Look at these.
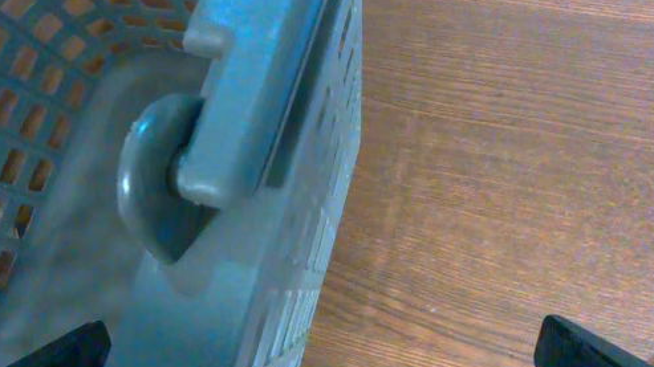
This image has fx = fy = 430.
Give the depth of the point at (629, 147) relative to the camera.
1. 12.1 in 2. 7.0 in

1

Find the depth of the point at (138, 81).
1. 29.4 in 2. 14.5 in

2

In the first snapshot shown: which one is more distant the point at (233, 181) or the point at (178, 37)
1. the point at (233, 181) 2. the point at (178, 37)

2

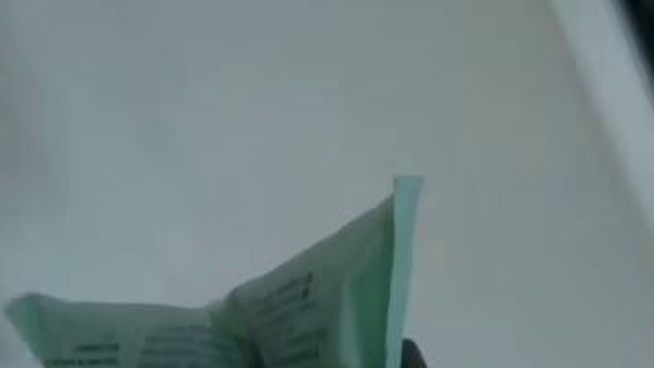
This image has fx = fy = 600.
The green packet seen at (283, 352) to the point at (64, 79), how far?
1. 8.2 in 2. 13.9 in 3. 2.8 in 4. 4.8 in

1

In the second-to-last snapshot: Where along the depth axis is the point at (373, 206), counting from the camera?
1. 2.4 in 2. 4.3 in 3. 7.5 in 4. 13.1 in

4

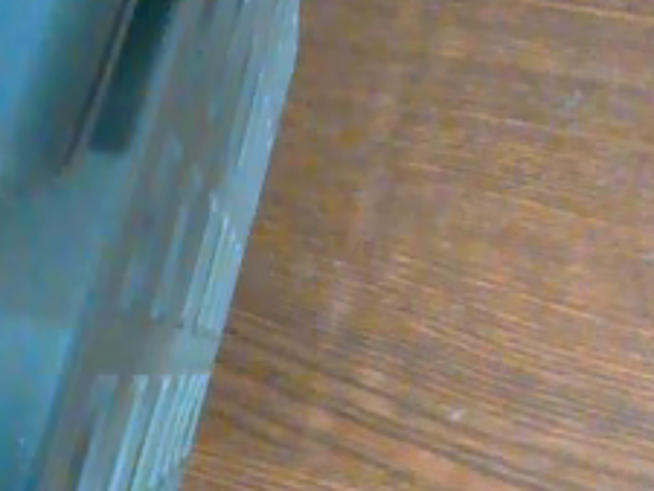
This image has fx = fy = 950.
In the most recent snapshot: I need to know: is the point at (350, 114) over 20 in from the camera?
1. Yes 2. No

2

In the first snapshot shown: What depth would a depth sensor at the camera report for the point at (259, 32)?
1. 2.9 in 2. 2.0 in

1

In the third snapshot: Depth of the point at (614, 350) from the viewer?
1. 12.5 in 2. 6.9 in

1

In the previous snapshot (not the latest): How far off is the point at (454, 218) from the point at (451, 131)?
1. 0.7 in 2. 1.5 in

2

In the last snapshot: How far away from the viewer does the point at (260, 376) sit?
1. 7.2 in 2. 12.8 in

2

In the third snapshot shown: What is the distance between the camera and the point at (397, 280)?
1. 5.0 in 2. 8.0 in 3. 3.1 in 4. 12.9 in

4

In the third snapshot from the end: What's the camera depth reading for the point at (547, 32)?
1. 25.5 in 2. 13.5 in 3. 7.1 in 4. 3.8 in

2

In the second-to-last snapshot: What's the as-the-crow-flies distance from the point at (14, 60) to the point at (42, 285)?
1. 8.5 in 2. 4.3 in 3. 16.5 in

2

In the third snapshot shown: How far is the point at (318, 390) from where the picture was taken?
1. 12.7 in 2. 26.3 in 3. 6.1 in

1

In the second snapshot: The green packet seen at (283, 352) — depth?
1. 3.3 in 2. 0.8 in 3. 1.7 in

1

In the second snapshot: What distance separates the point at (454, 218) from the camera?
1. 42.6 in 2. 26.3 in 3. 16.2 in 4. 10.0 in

4

